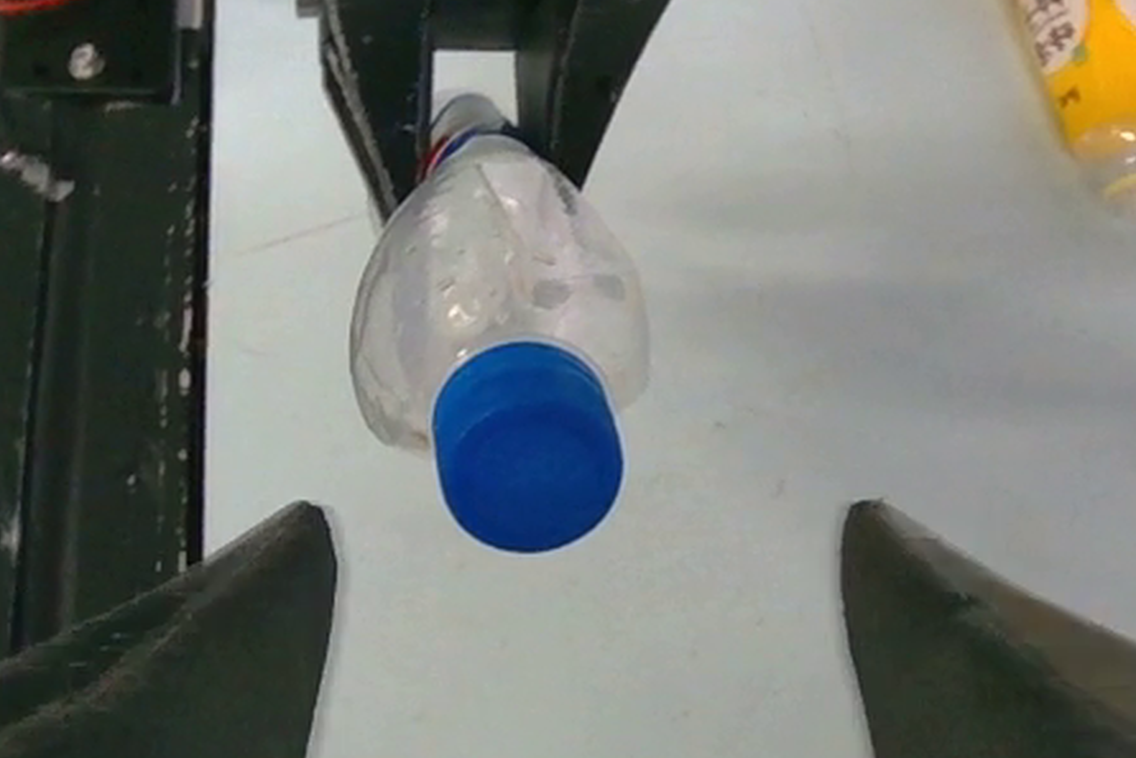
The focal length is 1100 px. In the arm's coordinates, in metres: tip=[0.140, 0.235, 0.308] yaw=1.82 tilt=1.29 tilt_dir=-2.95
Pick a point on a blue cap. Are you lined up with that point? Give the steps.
Blue cap: at (522, 424)
Where the gripper would land if lowered vertically: (445, 735)
Gap right in the image ≈ -0.008 m (as if seen from straight overhead; perspective puts the point's pixel right of the landing spot)
Gap up in the image ≈ 0.018 m
Image right, in the arm's axes = (cos(yaw), sin(yaw)) = (cos(1.82), sin(1.82)) = (-0.247, 0.969)
Image up, in the arm's axes = (-sin(yaw), cos(yaw)) = (-0.969, -0.247)
Move = gap right · image right + gap up · image up = -0.008 · (-0.247, 0.969) + 0.018 · (-0.969, -0.247) = (-0.015, -0.012) m
Target = tip + move = (0.140, 0.235) + (-0.015, -0.012) = (0.125, 0.223) m
Length of the move = √((-0.015)² + (-0.012)²) = 0.019 m
Lined up (within 0.02 m)? 0.019 < 0.02, so yes
